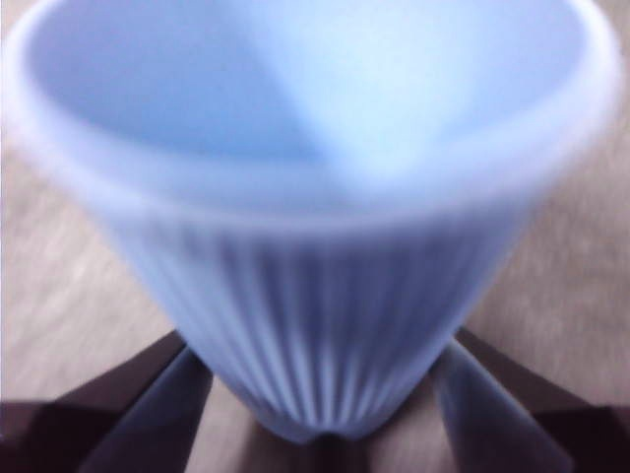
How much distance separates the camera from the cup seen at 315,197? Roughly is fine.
3in.
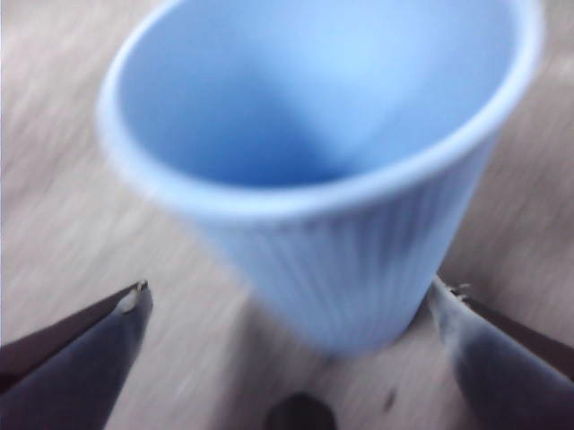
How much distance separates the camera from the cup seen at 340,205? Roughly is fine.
2in.
